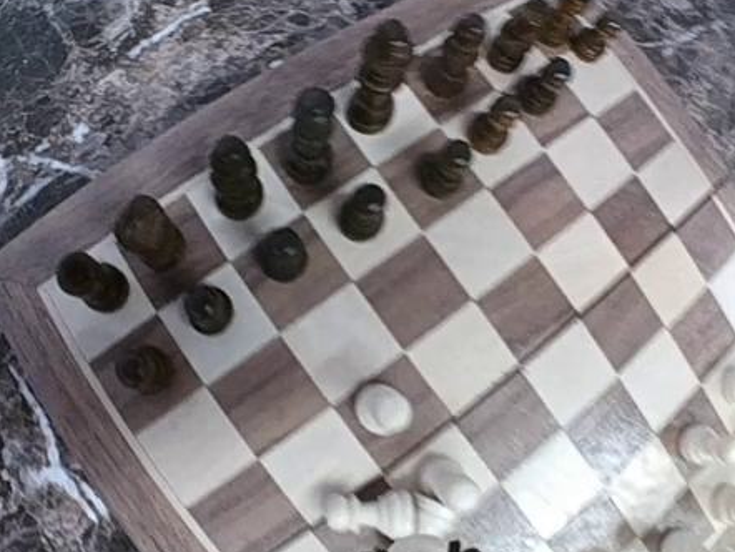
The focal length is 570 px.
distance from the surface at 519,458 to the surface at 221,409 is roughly 104 mm
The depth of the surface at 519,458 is 191 mm.
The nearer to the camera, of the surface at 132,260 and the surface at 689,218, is the surface at 132,260.
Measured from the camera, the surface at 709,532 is 195 mm away.
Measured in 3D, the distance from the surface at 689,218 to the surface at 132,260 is 222 mm.
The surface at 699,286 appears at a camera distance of 212 mm.
